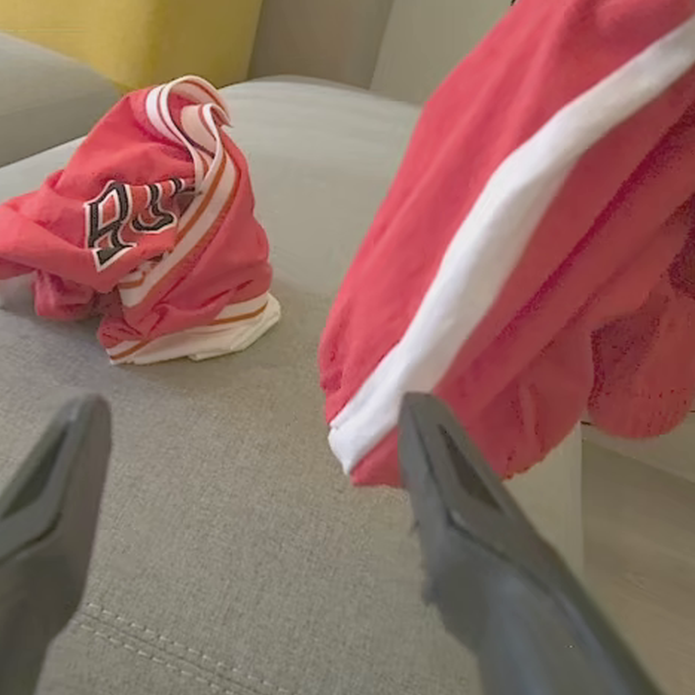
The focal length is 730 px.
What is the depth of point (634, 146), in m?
0.149
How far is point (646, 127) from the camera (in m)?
0.147
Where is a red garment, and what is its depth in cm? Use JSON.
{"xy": [136, 249], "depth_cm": 34.5}
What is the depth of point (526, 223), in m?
0.151
